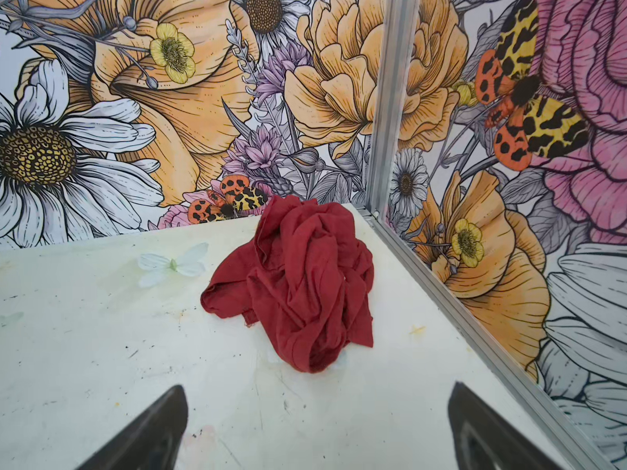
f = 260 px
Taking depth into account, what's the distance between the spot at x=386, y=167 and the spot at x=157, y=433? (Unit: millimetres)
Just about 535 mm.
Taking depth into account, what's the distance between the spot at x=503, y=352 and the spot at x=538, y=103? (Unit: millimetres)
Just about 272 mm.
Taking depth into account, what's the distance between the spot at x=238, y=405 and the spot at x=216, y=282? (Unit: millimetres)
Just about 142 mm.
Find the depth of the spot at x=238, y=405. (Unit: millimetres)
The camera is 233 mm from the spot at x=238, y=405.
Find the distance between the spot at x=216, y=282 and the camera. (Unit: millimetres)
It's 331 mm away.
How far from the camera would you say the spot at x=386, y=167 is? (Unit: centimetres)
Estimated at 53.8 cm.
